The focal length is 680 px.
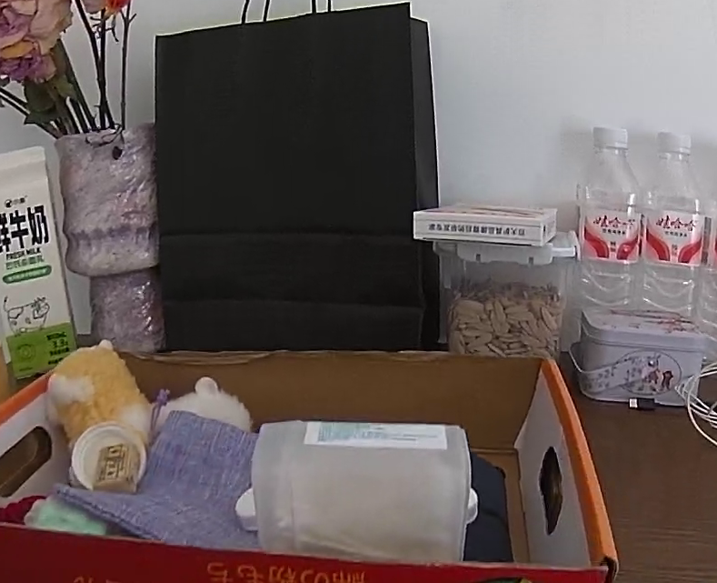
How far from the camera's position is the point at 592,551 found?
225 millimetres

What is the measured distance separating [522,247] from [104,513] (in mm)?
378

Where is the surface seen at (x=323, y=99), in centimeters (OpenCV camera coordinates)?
(-2.8, -16.9, 57.4)

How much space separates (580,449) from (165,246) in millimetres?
469

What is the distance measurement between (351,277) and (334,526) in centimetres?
36.4

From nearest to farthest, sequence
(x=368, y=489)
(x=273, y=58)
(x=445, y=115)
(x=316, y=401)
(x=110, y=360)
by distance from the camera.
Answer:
(x=368, y=489) → (x=110, y=360) → (x=316, y=401) → (x=273, y=58) → (x=445, y=115)

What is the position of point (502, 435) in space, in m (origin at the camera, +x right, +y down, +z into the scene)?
(0.097, 0.094, 0.439)

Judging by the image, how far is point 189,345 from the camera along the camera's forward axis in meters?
0.657

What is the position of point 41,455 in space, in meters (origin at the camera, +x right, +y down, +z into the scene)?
(-0.206, 0.099, 0.396)

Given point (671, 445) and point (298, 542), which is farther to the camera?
point (671, 445)

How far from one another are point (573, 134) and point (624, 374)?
0.800ft

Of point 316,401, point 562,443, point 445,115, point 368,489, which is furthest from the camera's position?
point 445,115

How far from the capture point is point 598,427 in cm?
48.4

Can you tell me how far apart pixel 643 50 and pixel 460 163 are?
221mm

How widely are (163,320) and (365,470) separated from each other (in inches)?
19.42

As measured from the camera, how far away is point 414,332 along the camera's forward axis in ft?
1.939

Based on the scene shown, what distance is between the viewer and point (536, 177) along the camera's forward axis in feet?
2.129

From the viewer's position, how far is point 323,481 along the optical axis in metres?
0.248

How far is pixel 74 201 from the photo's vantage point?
0.640 m

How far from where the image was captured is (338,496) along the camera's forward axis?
0.812 feet

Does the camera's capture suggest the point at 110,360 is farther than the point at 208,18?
No

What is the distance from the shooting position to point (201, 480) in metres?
0.358
